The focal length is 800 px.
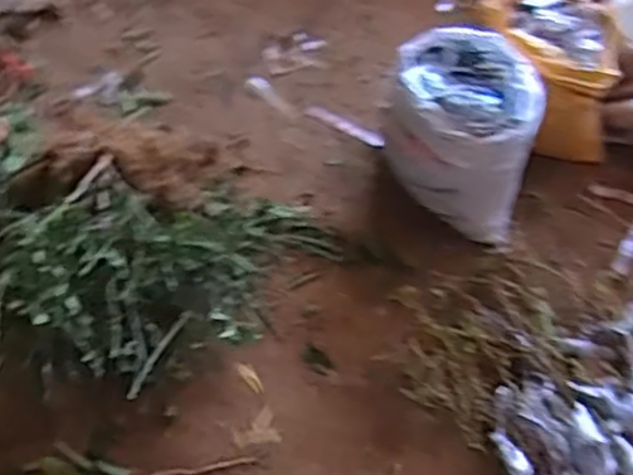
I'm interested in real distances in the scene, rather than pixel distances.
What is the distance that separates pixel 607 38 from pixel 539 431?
0.75 m

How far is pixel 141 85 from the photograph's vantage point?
6.033ft

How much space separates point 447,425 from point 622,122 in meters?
0.72

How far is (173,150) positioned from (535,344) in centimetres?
75.0

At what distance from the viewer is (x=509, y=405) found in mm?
1341

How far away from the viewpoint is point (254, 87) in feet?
5.96

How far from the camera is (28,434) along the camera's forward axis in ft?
4.53

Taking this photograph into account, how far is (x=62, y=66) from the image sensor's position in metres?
1.94

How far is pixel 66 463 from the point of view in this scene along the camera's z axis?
136.9 centimetres

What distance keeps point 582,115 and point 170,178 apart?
80.7 cm

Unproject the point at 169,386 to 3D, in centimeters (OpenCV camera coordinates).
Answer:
(-25.6, 26.3, 139.4)

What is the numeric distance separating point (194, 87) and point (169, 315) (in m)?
0.63

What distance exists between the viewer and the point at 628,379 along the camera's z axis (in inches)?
55.01

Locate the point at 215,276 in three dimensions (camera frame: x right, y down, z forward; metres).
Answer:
(-0.176, 0.072, 1.418)

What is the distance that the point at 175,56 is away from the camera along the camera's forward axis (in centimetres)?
189.2

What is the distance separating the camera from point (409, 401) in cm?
136.9

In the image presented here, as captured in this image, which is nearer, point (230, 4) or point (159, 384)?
point (159, 384)

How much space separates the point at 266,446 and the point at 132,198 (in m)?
0.48

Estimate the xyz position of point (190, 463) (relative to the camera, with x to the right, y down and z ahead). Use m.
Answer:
(-0.216, 0.391, 1.364)
